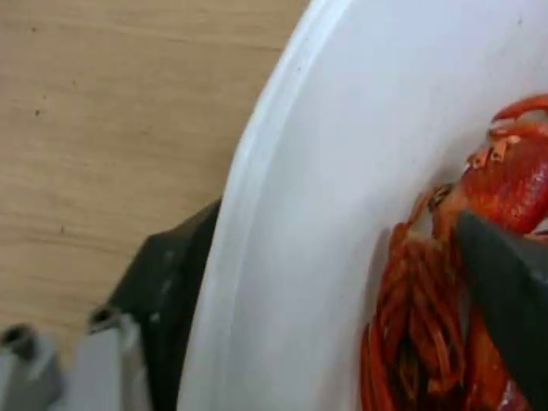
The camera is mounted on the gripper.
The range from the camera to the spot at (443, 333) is 0.13 meters.
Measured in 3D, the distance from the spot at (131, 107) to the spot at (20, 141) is 0.06 meters.
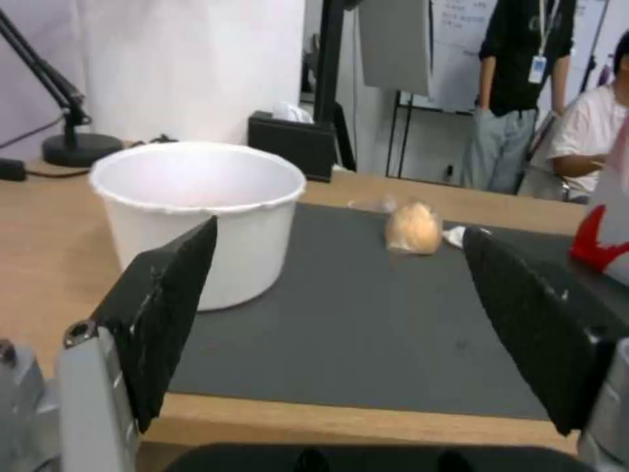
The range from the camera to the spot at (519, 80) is 1.98 meters.
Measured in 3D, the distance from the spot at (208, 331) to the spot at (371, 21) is 1.89 meters.
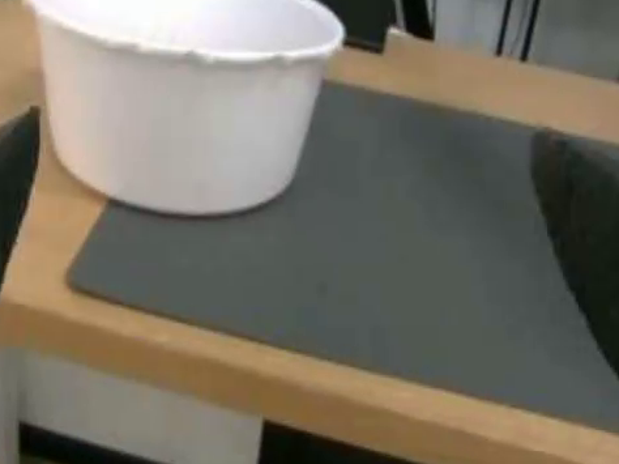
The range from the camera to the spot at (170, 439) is 1.23 meters.
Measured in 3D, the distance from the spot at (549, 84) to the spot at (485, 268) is 0.47 meters.
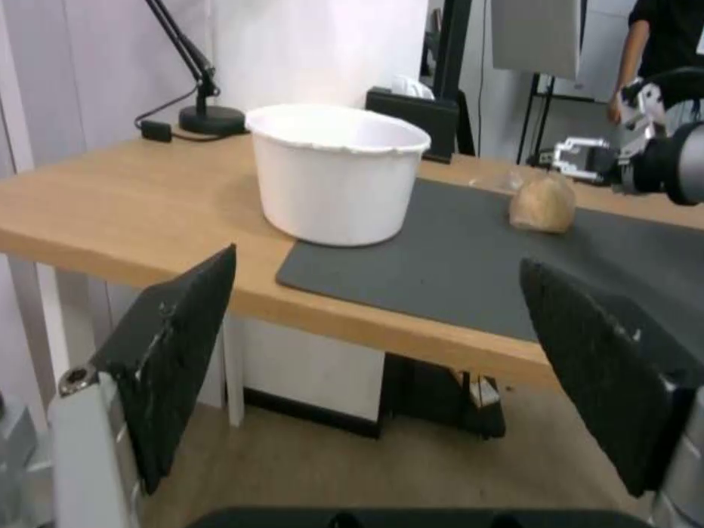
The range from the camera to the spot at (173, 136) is 0.70 meters.
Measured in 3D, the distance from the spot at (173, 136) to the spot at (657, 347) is 0.77 meters.
